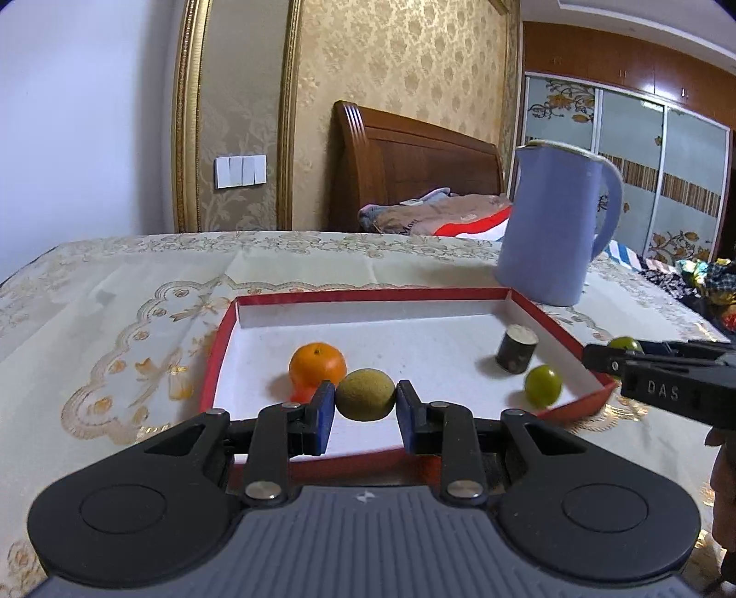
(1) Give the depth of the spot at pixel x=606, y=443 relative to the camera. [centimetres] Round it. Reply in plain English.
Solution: Looking through the camera, the spot at pixel x=606, y=443 is about 21 cm away.
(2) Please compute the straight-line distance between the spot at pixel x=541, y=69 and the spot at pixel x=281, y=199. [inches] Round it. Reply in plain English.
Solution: distance from the spot at pixel x=541, y=69 to the spot at pixel x=281, y=199 is roughly 131 in
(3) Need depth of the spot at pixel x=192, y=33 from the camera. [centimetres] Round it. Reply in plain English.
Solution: The spot at pixel x=192, y=33 has a depth from the camera of 59 cm.
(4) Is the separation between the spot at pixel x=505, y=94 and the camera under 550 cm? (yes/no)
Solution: Yes
